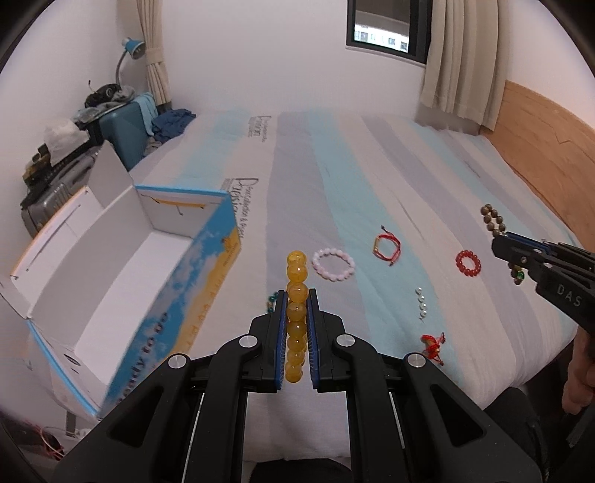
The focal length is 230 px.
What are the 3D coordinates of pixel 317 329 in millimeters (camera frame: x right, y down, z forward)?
(9, 33, 84)

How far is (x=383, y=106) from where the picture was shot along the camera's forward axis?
108.4cm

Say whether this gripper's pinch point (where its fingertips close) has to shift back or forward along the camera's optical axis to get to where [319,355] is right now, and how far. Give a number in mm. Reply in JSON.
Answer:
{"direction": "back", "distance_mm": 59}

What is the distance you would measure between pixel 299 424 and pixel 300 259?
8.97 inches

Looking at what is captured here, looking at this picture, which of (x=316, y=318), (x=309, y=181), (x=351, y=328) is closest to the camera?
(x=316, y=318)

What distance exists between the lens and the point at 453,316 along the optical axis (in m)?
0.313

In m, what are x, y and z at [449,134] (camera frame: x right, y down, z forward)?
(0.947, -0.676, 1.057)

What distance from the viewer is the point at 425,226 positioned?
0.485 metres

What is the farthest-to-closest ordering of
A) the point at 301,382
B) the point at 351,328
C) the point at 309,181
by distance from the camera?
the point at 309,181, the point at 351,328, the point at 301,382

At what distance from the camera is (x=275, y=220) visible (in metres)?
0.482

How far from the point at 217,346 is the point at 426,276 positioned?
14.67 inches

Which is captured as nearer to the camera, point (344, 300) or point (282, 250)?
point (344, 300)

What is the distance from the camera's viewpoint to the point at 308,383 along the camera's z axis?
25.0 cm

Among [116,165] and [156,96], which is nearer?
[116,165]

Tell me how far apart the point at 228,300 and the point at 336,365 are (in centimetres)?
29.4

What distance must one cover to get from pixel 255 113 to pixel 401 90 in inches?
33.50

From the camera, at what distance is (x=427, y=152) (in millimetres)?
861

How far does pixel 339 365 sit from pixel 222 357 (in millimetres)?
39

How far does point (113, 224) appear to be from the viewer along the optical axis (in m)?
0.327

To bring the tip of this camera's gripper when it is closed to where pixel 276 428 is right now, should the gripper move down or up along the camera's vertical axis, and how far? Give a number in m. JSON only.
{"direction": "down", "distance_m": 0.184}

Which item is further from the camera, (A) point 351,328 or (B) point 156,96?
(B) point 156,96

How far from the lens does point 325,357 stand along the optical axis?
2.79 inches

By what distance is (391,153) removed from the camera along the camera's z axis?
816 mm

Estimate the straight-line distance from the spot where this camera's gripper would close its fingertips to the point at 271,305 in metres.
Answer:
0.205

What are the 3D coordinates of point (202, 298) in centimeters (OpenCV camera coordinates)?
(-13.0, 7.7, 29.6)

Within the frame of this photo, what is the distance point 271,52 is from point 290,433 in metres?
1.376

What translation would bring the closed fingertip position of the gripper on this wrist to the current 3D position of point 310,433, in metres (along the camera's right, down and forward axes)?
(0.018, 0.192, 0.074)
